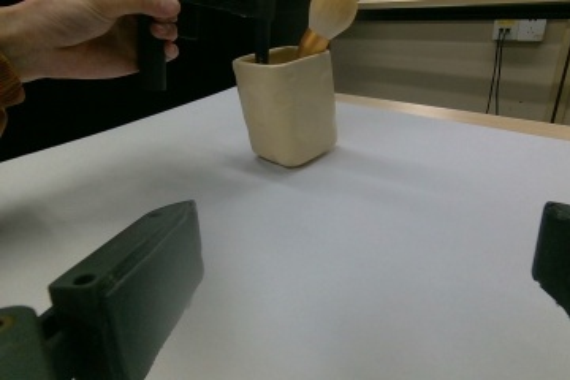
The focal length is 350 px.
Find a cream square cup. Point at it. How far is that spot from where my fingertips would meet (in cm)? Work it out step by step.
Where the fingertips would meet: pixel (362, 209), depth ≈ 11.2 cm
Cream square cup: pixel (285, 87), depth ≈ 31.9 cm
Ahead = object depth - fingertip depth = 31.9 - 11.2 = 20.7 cm
Right of the fingertips ≈ -5.5 cm
Down from the fingertips ≈ -10.1 cm
Total distance = sqrt(ahead^2 + right^2 + down^2) = sqrt(20.7^2 + (-5.5)^2 + (-10.1)^2) = 23.7 cm
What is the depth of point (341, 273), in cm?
23.3
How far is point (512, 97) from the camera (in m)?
1.351
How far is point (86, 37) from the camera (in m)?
0.287
